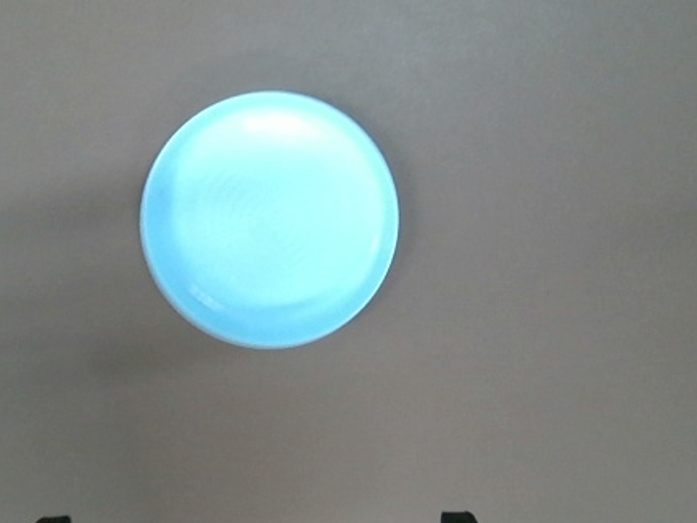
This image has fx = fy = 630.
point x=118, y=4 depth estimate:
42.4 cm
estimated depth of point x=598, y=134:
48.1 cm
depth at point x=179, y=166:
44.7 cm
